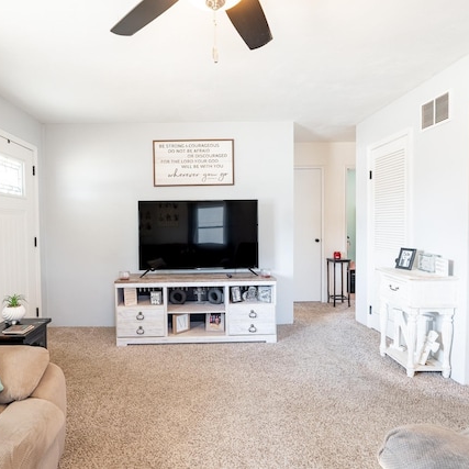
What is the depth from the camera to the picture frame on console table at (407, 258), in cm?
269.1
